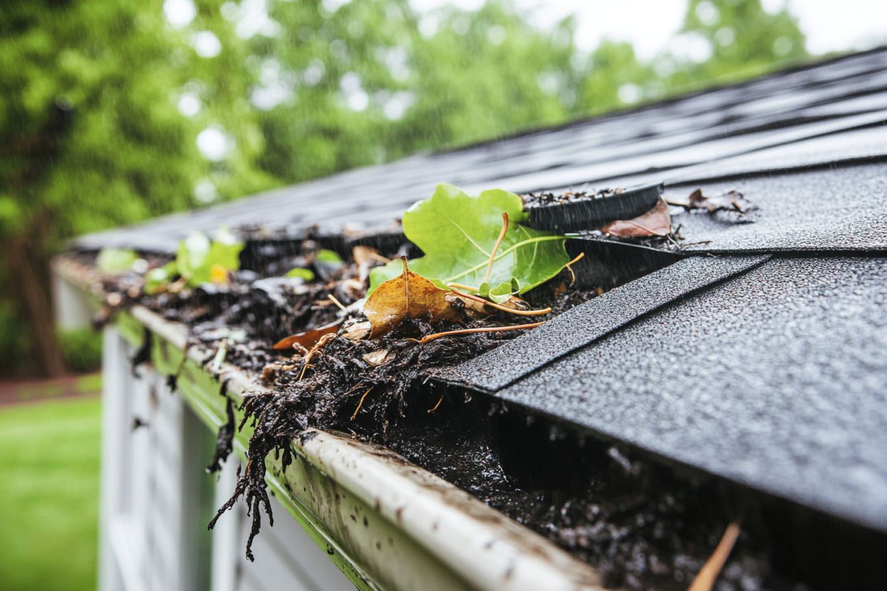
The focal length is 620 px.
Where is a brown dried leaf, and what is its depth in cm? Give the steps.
Pixel: (407, 303)
Edges: (363, 309), (446, 299)
Size in the image = √((446 - 363)² + (309 - 299)²) = 84 px
True size ≈ 5.2 cm
Depth = focal length · true size / size in the image = 620 · 5.2 / 84 = 38.4 cm
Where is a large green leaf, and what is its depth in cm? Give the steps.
Pixel: (474, 241)
Edges: (404, 232), (569, 257)
Size in the image = √((569 - 404)² + (257 - 232)²) = 167 px
True size ≈ 12.4 cm
Depth = focal length · true size / size in the image = 620 · 12.4 / 167 = 46.0 cm
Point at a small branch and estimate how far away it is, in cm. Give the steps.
Pixel: (481, 330)
Edges: (419, 341), (544, 323)
Size in the image = √((544 - 419)² + (341 - 323)²) = 126 px
True size ≈ 7.8 cm
Depth = focal length · true size / size in the image = 620 · 7.8 / 126 = 38.4 cm
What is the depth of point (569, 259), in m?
0.467
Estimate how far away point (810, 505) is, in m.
0.192
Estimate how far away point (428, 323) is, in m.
0.392
